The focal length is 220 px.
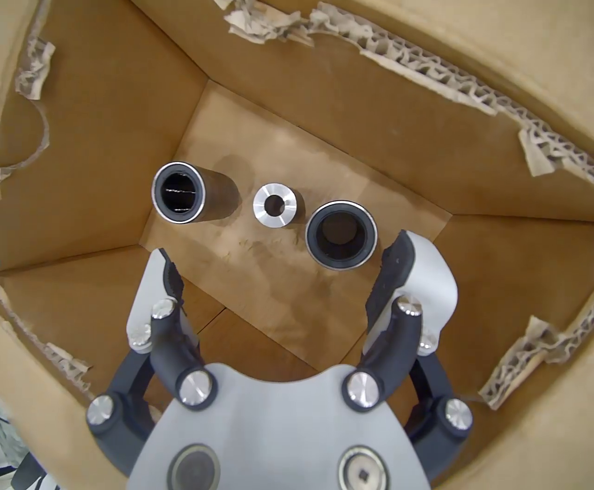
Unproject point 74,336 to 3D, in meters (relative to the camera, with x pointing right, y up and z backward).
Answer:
(-0.150, -0.071, -0.147)

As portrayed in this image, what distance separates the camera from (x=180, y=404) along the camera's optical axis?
0.055m

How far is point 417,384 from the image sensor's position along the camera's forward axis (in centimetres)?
7.7

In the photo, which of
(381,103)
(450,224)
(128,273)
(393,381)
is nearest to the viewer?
(393,381)

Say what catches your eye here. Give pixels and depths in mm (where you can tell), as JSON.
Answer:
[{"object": "black-rimmed ring", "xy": [342, 234]}, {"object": "sleeve", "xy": [177, 199], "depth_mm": 198}, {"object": "silver bushing", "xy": [276, 204], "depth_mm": 200}]

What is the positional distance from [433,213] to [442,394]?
17.7cm

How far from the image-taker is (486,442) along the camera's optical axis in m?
0.079

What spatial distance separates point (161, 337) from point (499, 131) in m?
0.141

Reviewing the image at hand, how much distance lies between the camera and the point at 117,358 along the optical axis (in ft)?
0.501

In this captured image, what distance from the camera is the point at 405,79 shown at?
7.9cm

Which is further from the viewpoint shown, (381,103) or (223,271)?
(223,271)

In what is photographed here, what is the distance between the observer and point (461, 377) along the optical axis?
0.101 metres

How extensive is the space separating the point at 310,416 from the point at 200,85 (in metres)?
0.289

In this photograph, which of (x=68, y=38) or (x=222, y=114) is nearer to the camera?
(x=68, y=38)

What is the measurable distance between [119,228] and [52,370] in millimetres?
146

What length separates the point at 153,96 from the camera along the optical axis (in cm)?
19.1

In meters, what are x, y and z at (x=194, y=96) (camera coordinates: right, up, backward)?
(-0.099, 0.151, -0.231)

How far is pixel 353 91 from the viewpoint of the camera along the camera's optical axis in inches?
4.18
